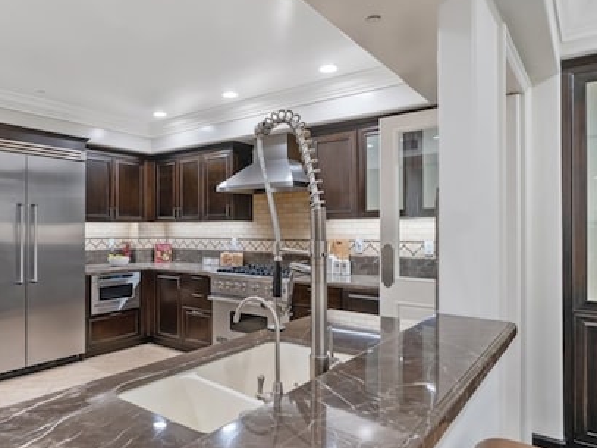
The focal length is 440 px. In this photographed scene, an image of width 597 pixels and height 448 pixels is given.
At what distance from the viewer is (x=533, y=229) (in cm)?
297

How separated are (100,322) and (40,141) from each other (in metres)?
1.97

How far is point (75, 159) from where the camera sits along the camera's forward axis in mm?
4261

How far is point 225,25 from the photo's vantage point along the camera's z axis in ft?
9.28

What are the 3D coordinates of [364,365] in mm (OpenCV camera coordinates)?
(153, 340, 1093)

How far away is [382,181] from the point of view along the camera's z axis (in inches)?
128

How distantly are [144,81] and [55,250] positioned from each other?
1832mm

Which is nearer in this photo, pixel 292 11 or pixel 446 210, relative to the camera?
pixel 446 210

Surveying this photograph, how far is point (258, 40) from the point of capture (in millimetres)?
3084

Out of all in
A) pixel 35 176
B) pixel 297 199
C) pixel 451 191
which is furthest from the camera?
pixel 297 199

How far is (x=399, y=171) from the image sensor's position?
3.21 m

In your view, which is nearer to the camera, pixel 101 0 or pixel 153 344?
pixel 101 0

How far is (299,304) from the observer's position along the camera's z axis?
3.98m

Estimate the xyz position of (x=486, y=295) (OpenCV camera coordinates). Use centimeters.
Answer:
(63, 25, 160)

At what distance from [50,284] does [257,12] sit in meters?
3.13

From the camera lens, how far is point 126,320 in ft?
15.9

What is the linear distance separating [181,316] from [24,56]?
2.92m

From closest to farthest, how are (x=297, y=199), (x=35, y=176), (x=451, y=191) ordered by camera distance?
(x=451, y=191) → (x=35, y=176) → (x=297, y=199)

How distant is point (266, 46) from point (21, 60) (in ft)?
6.28

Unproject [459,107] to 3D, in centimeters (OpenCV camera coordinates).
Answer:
(55, -40, 161)

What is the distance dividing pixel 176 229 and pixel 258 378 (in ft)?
15.1

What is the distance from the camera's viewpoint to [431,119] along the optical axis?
3.05m

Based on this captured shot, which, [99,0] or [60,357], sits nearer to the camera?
[99,0]
